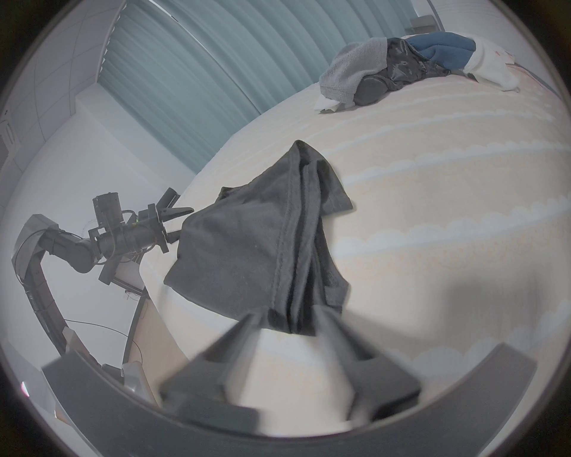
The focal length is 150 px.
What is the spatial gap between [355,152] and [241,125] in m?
1.78

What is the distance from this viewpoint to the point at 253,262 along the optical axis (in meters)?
0.16

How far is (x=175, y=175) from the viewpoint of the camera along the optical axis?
6.676 feet

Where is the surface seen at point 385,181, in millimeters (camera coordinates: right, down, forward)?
(91, -43, 122)

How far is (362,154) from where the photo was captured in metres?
0.16

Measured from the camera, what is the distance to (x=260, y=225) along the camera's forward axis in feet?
0.58

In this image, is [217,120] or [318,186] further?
[217,120]

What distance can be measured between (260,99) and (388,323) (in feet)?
5.78

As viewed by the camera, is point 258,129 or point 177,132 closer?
point 258,129

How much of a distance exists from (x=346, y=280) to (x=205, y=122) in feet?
7.08

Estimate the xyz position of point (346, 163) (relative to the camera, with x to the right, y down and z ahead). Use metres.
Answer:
(0.072, -0.076, 0.165)

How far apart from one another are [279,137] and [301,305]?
0.39 metres

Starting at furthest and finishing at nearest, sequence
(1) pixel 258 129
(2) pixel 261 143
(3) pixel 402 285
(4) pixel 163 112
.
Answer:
(4) pixel 163 112
(1) pixel 258 129
(2) pixel 261 143
(3) pixel 402 285

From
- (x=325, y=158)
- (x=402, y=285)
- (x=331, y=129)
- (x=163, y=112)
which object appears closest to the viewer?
(x=402, y=285)

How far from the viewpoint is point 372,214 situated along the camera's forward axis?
0.374ft

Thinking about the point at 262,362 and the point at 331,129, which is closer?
the point at 262,362

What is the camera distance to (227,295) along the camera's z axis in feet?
0.53

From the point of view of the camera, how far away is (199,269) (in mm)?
218

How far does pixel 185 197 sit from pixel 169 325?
2.540 feet

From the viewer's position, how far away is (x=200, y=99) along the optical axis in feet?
4.09

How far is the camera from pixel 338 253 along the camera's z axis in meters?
0.11

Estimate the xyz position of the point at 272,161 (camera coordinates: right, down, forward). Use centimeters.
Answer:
(-2.5, -13.3, 29.1)

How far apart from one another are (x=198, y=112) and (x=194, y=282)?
205.8 cm
